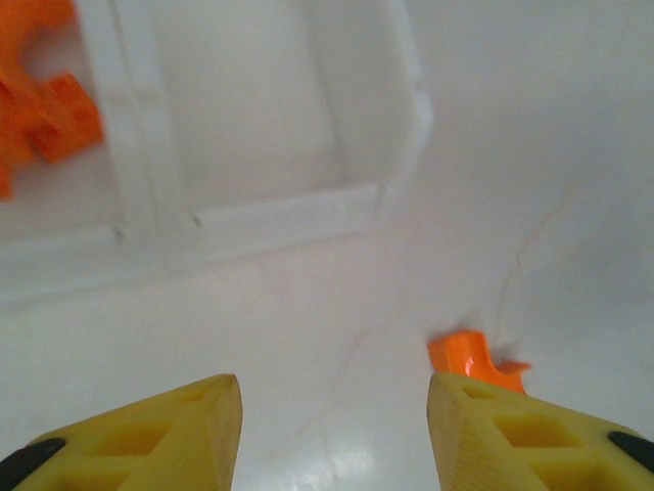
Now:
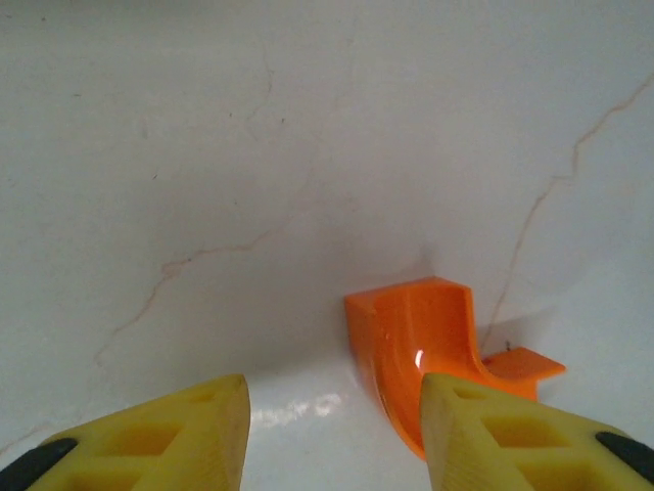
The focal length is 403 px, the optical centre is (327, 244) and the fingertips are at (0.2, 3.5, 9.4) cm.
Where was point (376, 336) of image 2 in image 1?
[450, 360]
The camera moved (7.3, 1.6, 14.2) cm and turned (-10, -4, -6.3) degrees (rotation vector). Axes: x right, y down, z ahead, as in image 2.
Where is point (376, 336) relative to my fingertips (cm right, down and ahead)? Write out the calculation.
Match in image 1: (450, 360)
Lens distortion: small
With the camera's turn undone = (450, 360) rotated by (10, 4, 6.3) degrees = (467, 303)
Shift in x = 467 − 376 = 91 px
Pixels from centre = 467 − 327 = 140 px
Depth = (focal length × move right − pixels from centre × move ahead) / shift = (403 × 7.3 − 140 × 14.2) / 91 = (2941.9 − 1988) / 91 = 953.9 / 91 = 10.5 cm
Right of the camera = (x − centre x) × depth / focal length = (376 − 327) × 10.5 / 403 = 1.3 cm
Down from the camera = (y − centre y) × depth / focal length = (336 − 244) × 10.5 / 403 = 2.4 cm
Offset = (right, down, depth) − fingertips = (1.3, 2.4, 10.5) − (0.2, 3.5, 9.4) = (1.1, -1.1, 1.1) cm
Between the fingers? maybe
